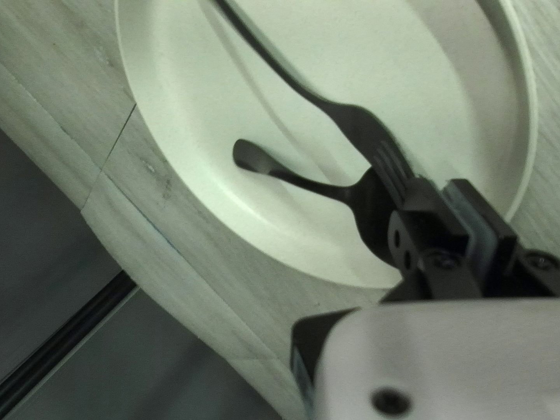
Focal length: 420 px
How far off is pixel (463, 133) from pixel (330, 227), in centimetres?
12.1
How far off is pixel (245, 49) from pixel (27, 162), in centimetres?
51.4
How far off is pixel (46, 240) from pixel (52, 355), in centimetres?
16.5
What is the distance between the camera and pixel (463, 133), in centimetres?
21.0
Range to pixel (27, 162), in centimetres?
61.9
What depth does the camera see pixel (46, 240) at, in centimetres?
61.7
